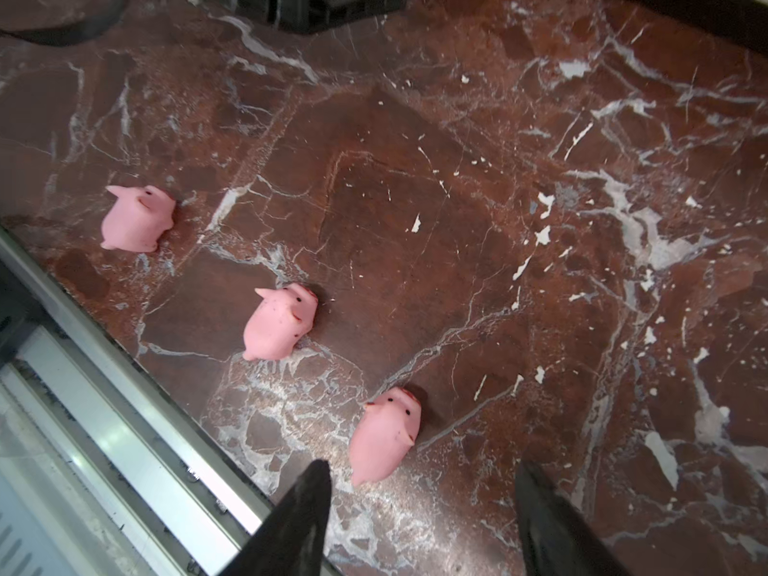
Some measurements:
If this photo were placed immediately to the left of another photo, would the pale-pink plastic pig figurine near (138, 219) be closer to the join than to this photo's outer edge? -> no
To make space for a caption beside the pale-pink plastic pig figurine, away from the pink pig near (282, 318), should the image be padded on the left or right edge? -> left
Which word, right or left, makes 'the pink pig is not to the ___ of the gripper' true from the camera's view? -> right
